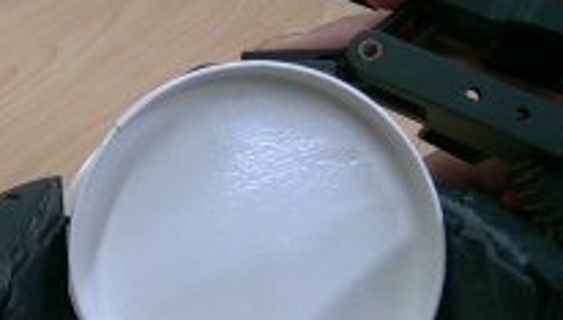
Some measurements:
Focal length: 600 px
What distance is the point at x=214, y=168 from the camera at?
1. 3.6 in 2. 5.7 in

1

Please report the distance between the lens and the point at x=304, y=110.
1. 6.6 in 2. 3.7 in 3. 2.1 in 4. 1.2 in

2

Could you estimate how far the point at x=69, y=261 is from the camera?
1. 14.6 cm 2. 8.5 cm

2

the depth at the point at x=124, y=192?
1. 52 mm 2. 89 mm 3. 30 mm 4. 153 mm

2

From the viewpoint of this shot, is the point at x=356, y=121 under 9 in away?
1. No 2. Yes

2

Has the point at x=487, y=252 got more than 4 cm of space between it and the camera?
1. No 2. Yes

2

